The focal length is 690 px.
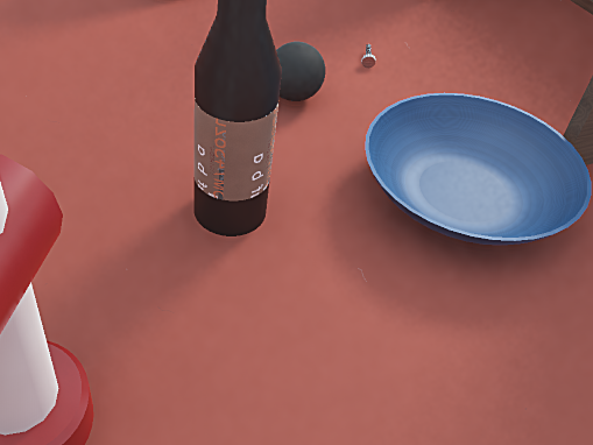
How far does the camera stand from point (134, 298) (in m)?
0.497

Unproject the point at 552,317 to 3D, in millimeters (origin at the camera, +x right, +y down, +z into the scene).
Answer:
(188, 70, 530)

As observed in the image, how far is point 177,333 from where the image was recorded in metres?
0.481

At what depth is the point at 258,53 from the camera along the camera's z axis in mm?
443

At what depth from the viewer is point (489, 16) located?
0.839m

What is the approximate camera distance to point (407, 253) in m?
0.559

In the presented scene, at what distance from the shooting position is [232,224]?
21.25 inches

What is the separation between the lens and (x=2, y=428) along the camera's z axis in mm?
373

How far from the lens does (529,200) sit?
1.992 feet

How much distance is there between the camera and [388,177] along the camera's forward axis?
1.959 feet

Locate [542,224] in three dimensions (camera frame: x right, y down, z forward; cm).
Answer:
(19.6, 0.1, 57.5)
